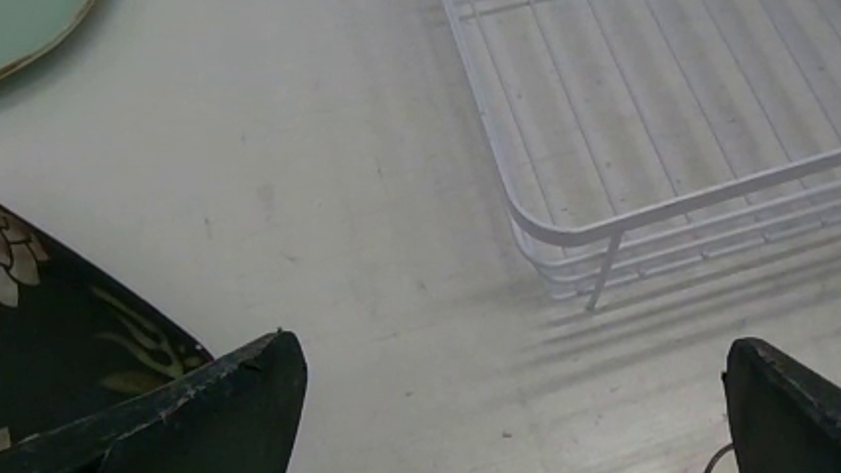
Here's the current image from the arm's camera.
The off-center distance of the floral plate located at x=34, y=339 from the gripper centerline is 219 millimetres left.
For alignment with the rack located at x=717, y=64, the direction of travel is right.
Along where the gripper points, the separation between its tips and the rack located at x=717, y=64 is 273 millimetres.
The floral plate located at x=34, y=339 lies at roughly 339 millimetres from the camera.
